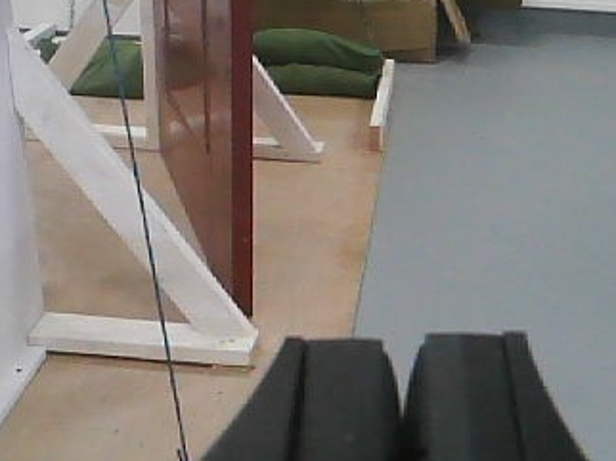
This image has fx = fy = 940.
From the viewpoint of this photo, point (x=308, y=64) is 3.040 meters away.
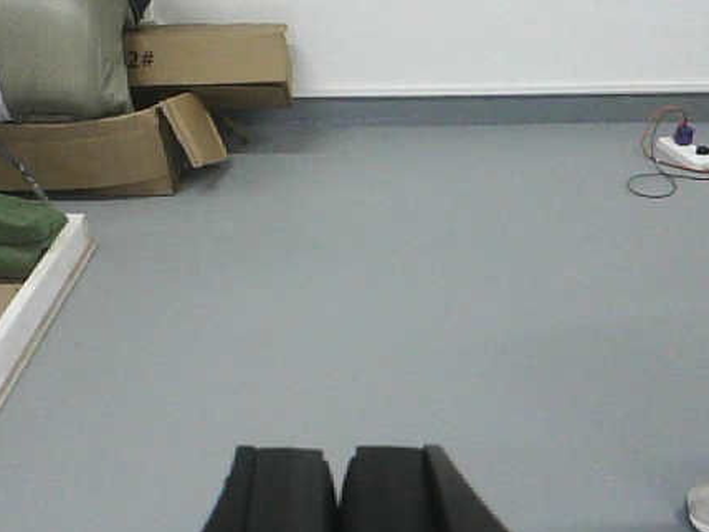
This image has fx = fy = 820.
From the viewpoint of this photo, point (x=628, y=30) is 2.690 meters away.
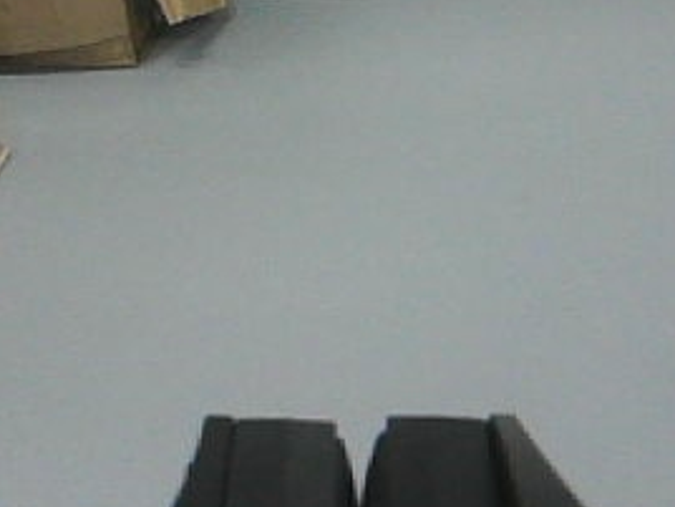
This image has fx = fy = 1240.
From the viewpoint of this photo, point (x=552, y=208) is 1.811 meters away.
